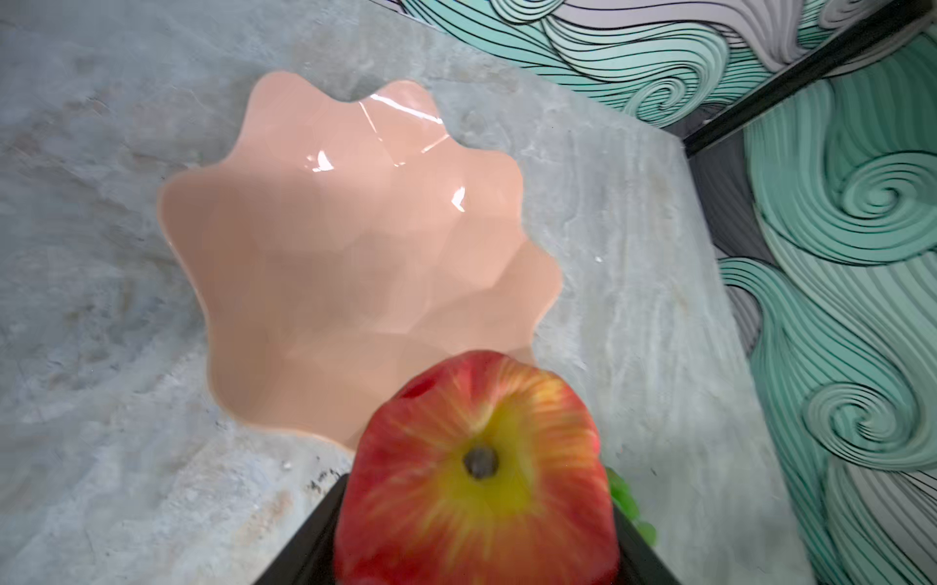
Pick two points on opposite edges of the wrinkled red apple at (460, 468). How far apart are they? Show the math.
Actual span ≈ 5.2 cm
Edges: (353, 468), (603, 468)
Span in pixels = 603 − 353 = 250 px
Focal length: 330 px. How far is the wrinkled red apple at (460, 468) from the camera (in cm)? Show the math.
Distance from the camera = focal length × actual span / span in pixels = 330 × 5.2 / 250 = 6.9 cm
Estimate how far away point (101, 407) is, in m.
0.18
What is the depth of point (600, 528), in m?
0.06
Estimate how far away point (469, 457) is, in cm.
6.9
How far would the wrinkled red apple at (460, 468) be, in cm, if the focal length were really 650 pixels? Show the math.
Distance from the camera = focal length × actual span / span in pixels = 650 × 5.2 / 250 = 13.5 cm
